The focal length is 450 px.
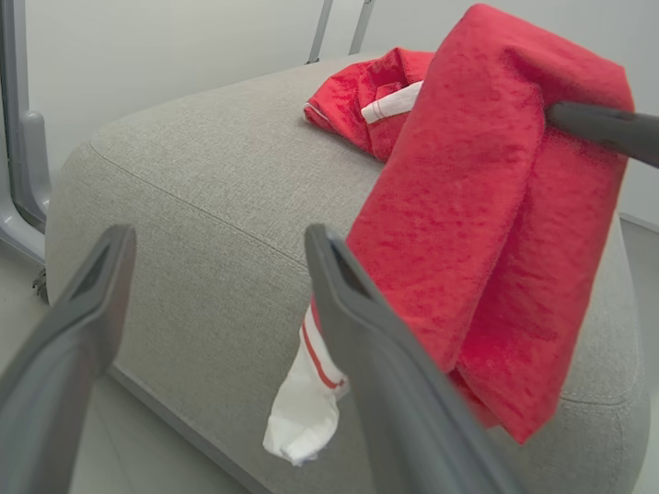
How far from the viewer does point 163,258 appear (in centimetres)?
37.3

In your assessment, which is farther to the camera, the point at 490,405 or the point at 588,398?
the point at 588,398

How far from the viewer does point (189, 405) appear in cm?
42.9

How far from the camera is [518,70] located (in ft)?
0.663

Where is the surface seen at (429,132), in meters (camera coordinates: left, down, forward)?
(-0.043, -0.050, 0.206)

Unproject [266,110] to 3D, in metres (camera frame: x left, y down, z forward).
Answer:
(0.072, -0.160, 0.516)

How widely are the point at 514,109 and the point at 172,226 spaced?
273 mm

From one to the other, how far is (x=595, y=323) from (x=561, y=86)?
22.1cm

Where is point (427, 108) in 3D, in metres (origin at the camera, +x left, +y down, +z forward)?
(-0.044, -0.063, 0.210)

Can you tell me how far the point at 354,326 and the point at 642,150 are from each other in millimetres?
161

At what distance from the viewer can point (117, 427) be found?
0.534 metres

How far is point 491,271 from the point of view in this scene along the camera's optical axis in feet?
0.660

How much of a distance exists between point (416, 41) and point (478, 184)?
132.8cm

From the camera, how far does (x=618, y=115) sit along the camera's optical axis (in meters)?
0.193

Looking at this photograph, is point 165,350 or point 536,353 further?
point 165,350

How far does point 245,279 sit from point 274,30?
3.420 ft

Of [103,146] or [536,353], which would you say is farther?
[103,146]

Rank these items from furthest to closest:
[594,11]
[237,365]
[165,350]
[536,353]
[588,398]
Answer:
[594,11], [165,350], [237,365], [588,398], [536,353]

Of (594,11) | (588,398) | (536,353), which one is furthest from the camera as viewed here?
(594,11)

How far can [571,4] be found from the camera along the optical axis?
119.5cm

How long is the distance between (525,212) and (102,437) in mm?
533

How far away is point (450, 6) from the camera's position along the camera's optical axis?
129.5 cm

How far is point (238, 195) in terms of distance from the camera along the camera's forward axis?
1.238 feet
